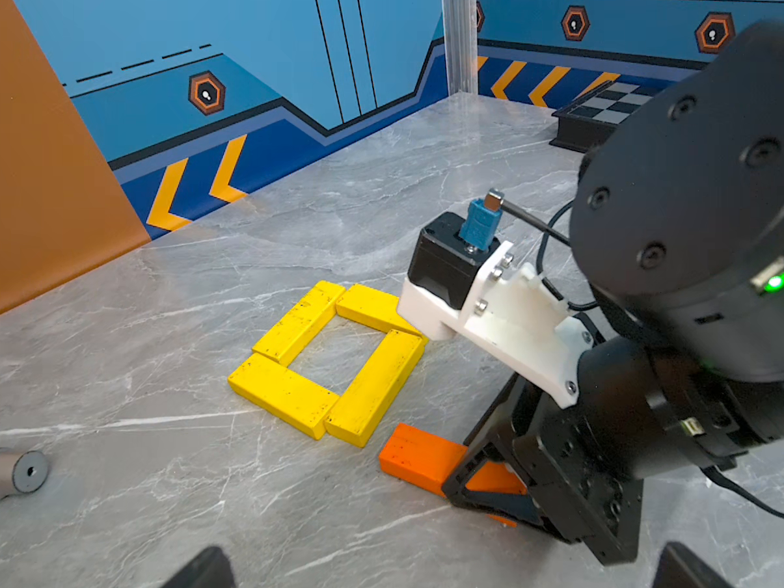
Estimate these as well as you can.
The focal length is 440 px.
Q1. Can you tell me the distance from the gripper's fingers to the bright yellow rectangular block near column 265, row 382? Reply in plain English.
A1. The bright yellow rectangular block near column 265, row 382 sits 10.5 in from the gripper's fingertips.

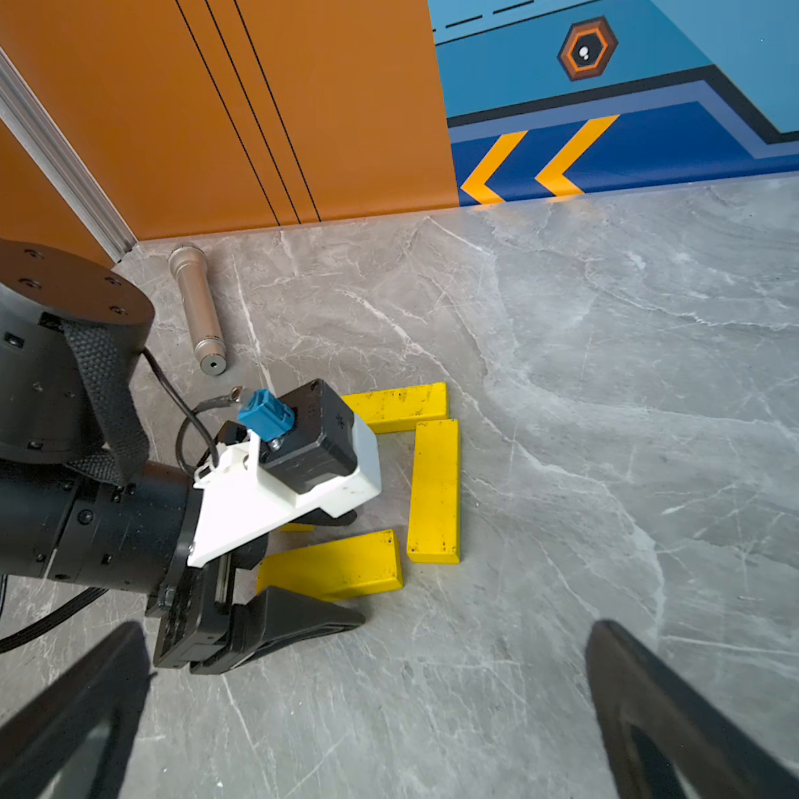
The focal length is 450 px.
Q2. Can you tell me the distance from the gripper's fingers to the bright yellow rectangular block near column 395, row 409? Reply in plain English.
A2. The bright yellow rectangular block near column 395, row 409 sits 9.6 in from the gripper's fingertips.

